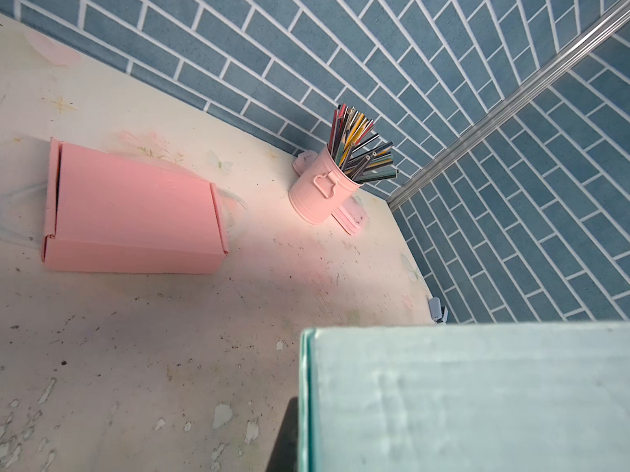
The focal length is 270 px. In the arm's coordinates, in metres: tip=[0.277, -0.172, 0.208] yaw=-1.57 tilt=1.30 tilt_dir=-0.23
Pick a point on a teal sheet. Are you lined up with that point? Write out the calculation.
Teal sheet: pixel (500, 398)
Going straight down, the gripper lands at: (306, 409)
Gap right in the picture ~ 0.006 m
Gap up in the picture ~ -0.009 m, after correcting for the viewing angle (in raw pixels, the point is above the landing spot)
Picture right, in the arm's axes = (cos(yaw), sin(yaw)) = (cos(-1.57), sin(-1.57)) = (0.001, -1.000)
Picture up, in the arm's axes = (-sin(yaw), cos(yaw)) = (1.000, 0.001)
Move = gap right * picture right + gap up * picture up = 0.006 * (0.001, -1.000) + (-0.009) * (1.000, 0.001) = (-0.009, -0.006) m
Goal = tip + move = (0.277, -0.172) + (-0.009, -0.006) = (0.268, -0.178) m
Length of the move = sqrt((-0.009)**2 + (-0.006)**2) = 0.011 m
Lined up (within 0.02 m)? 0.011 < 0.02, so yes
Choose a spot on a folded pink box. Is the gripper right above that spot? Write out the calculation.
Folded pink box: pixel (132, 220)
Going straight down, the gripper lands at: (306, 409)
Gap right in the picture ~ -0.082 m
Gap up in the picture ~ 0.171 m
Picture right, in the arm's axes = (cos(yaw), sin(yaw)) = (cos(-1.57), sin(-1.57)) = (0.001, -1.000)
Picture up, in the arm's axes = (-sin(yaw), cos(yaw)) = (1.000, 0.001)
Move = gap right * picture right + gap up * picture up = -0.082 * (0.001, -1.000) + 0.171 * (1.000, 0.001) = (0.171, 0.082) m
Goal = tip + move = (0.277, -0.172) + (0.171, 0.082) = (0.448, -0.090) m
Length of the move = sqrt(0.171**2 + 0.082**2) = 0.190 m
Lined up (within 0.02 m)? 0.190 >= 0.02, so no
